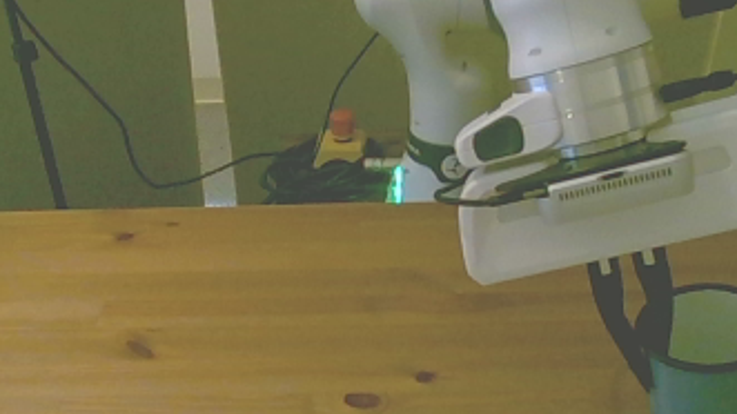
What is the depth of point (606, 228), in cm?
55.6
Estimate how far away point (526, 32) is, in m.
0.52
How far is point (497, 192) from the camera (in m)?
0.56
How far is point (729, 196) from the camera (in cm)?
53.6
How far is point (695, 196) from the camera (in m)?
0.54
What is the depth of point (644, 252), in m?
0.56
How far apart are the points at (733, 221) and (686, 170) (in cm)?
4.3
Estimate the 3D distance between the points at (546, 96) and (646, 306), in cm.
15.7
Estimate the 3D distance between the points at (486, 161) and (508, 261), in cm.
7.1
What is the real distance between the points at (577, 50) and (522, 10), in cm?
4.0
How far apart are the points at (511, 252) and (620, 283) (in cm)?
7.4
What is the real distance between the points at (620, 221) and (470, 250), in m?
0.09
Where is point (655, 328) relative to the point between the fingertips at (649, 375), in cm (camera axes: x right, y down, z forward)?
-0.4, -3.3, -2.1
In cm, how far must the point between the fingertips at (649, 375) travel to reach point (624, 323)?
4.6
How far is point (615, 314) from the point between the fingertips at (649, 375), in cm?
5.4
